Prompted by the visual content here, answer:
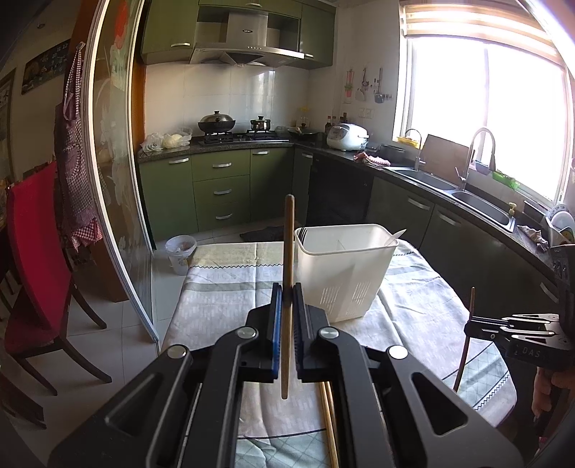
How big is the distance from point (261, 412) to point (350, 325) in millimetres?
205

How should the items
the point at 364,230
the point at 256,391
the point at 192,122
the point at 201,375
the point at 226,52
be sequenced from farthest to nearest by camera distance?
the point at 192,122 → the point at 226,52 → the point at 364,230 → the point at 256,391 → the point at 201,375

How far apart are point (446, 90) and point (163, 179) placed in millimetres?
2207

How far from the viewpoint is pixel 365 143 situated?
155.7 cm

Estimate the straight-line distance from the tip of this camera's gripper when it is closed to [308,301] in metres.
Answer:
0.186

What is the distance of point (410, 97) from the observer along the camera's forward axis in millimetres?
1319

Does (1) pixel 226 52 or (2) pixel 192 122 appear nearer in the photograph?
(1) pixel 226 52

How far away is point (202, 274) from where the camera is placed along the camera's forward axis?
1.446ft

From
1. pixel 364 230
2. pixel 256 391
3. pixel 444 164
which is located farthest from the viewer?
pixel 444 164

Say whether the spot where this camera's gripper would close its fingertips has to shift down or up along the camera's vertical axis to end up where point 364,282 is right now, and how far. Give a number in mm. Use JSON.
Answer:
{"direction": "down", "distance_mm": 33}

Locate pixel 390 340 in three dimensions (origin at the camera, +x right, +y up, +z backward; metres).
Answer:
(0.178, -0.177, -0.317)

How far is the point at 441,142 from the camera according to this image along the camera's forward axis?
1137 mm

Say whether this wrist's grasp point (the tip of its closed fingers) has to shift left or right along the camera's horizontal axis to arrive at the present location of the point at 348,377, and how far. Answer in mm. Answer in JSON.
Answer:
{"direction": "right", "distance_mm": 19}

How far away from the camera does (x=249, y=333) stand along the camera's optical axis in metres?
0.079

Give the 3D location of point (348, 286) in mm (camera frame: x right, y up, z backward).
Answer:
(90, -72, -303)

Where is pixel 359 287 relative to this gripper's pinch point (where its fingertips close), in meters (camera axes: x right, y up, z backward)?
(0.110, -0.041, -0.180)

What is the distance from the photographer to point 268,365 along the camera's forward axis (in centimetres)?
6.7

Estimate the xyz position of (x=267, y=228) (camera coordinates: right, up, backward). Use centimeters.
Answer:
(-16.6, 6.9, -203.3)

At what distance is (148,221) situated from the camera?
1.561m

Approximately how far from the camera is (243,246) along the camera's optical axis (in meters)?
0.540

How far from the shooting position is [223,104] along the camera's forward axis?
70.49 inches

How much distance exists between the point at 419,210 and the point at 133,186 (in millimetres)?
1708

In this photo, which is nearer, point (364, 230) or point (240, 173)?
point (364, 230)

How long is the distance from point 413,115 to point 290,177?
1.210 m

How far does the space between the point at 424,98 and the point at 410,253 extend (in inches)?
59.03

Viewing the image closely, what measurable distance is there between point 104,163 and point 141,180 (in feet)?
2.530
